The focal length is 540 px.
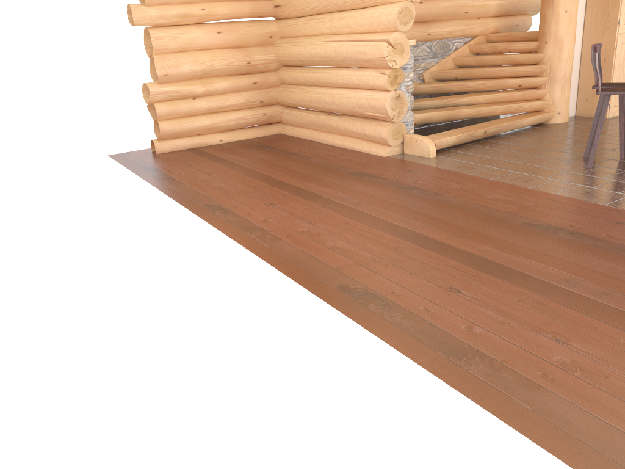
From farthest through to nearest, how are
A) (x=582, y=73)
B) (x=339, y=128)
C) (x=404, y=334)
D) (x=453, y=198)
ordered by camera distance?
(x=582, y=73) > (x=339, y=128) > (x=453, y=198) > (x=404, y=334)

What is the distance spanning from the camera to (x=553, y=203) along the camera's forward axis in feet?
17.0

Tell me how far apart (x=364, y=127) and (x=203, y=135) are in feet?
9.90

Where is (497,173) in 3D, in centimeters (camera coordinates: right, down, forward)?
(216, -72, 632)

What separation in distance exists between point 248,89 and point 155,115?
1.67 meters

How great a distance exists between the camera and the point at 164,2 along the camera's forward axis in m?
8.40

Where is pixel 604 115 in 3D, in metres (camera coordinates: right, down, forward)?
(3.24, -1.33, 6.01)

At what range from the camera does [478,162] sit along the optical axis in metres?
6.88

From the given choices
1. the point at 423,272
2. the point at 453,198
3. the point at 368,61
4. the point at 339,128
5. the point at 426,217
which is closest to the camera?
the point at 423,272

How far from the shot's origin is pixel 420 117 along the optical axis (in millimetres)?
7899

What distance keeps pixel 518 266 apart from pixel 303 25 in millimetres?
6295

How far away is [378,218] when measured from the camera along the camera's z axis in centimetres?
513

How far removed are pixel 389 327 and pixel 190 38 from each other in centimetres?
708

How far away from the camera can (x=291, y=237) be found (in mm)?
4816

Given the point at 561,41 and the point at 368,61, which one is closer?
the point at 368,61

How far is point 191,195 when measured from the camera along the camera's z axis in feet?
21.0

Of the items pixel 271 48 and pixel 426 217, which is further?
pixel 271 48

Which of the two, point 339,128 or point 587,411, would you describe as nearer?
point 587,411

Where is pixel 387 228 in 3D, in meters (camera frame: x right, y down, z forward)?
(0.67, -0.05, 4.84)

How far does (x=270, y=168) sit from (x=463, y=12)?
4.53 m

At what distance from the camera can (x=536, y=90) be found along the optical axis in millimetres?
8774

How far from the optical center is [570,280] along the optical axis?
11.9 ft

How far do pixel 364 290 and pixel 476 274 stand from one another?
2.70 feet
